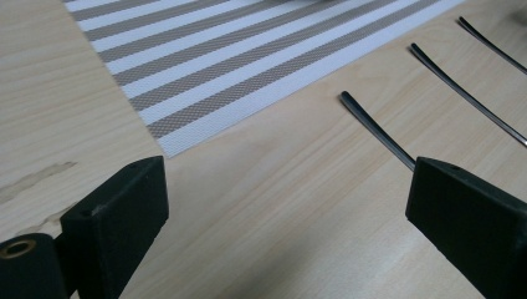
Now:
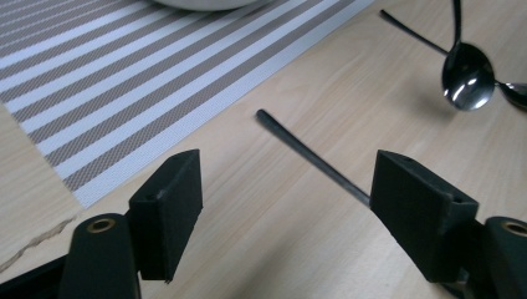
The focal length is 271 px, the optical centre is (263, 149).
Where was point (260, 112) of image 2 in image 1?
[344, 94]
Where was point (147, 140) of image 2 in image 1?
[230, 101]
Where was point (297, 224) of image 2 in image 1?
[381, 211]
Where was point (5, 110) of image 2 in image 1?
[91, 48]
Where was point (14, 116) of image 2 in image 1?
[99, 56]
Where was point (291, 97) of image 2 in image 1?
[372, 86]
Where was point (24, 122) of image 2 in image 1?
[109, 63]
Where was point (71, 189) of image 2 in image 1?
[155, 136]
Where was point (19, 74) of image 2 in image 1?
[105, 16]
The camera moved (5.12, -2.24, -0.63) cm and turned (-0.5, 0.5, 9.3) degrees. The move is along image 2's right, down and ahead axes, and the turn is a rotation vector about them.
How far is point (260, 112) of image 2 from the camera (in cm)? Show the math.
In image 1: (344, 94)
Lens distortion: small
Without the rotation = (344, 94) rotated by (0.5, -0.5, -9.3) degrees = (331, 79)
Shift in x = 331 - 260 = 71 px
Pixels from centre = 331 - 263 = 68 px
Depth = (focal length * move right - pixels from centre * move ahead) / shift = (271 * 5.12 - 68 * (-0.63)) / 71 = (1387.52 - (-42.84)) / 71 = 1430.36 / 71 = 20.1 cm
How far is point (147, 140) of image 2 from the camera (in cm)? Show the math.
In image 1: (230, 101)
Lens distortion: small
Without the rotation = (230, 101) rotated by (0.5, -0.5, -9.3) degrees = (220, 105)
Shift in x = 220 - 147 = 73 px
Pixels from centre = 220 - 263 = -43 px
Depth = (focal length * move right - pixels from centre * move ahead) / shift = (271 * 5.12 - (-43) * (-0.63)) / 73 = (1387.52 - 27.09) / 73 = 1360.43 / 73 = 18.6 cm
